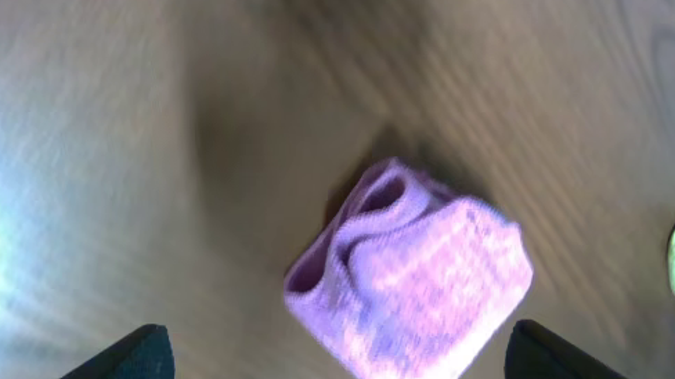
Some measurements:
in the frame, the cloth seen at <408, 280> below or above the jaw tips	above
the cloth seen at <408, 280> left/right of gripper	right
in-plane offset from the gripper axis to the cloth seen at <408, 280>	right: 44 mm and down: 86 mm
